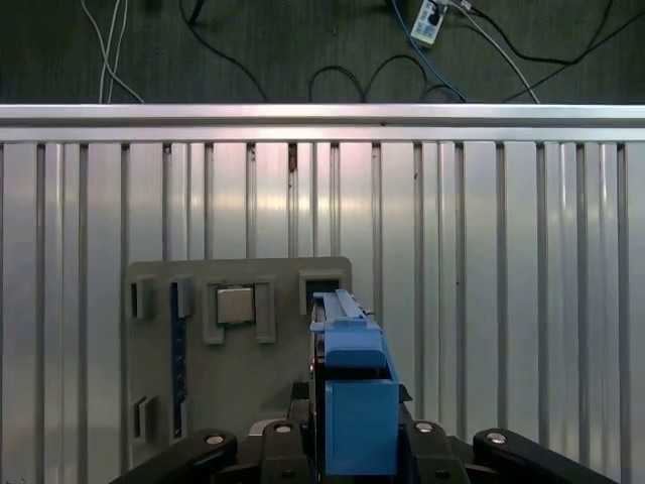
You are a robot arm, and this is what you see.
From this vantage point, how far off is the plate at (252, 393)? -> 37 cm.
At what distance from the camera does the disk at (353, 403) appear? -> 11 cm.
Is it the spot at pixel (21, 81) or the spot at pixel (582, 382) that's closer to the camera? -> The spot at pixel (582, 382).
